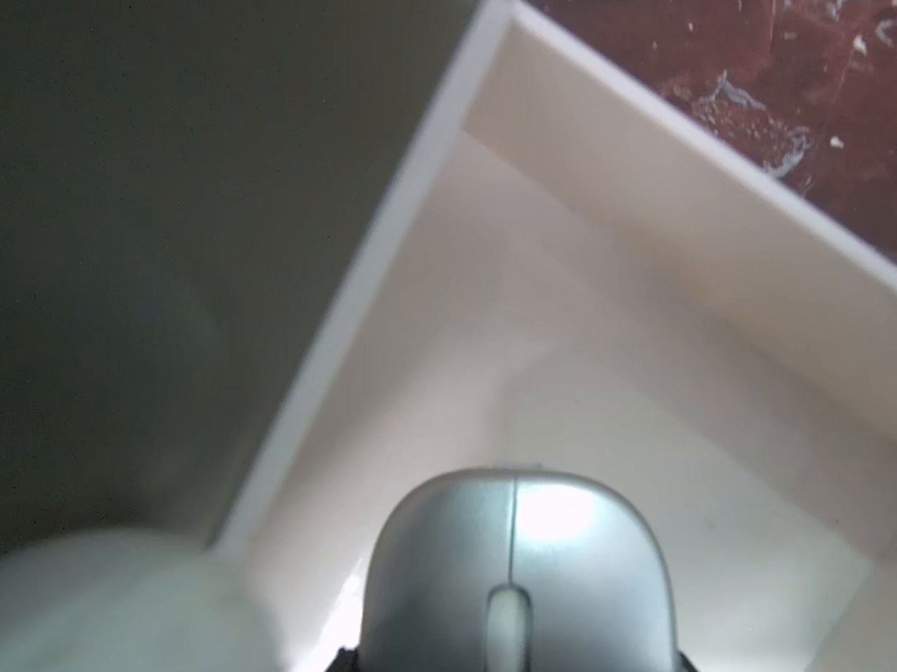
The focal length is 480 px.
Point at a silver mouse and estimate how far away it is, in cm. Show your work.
Location: (516, 653)
Opposite edges: (358, 653), (677, 653)
Apparent size = 677 - 358 = 319 px
Actual size ≈ 4.6 cm
Depth = focal length × actual size / apparent size = 480 × 4.6 / 319 = 6.9 cm
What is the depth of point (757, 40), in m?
0.21
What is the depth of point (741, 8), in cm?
21.1
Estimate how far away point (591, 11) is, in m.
0.21
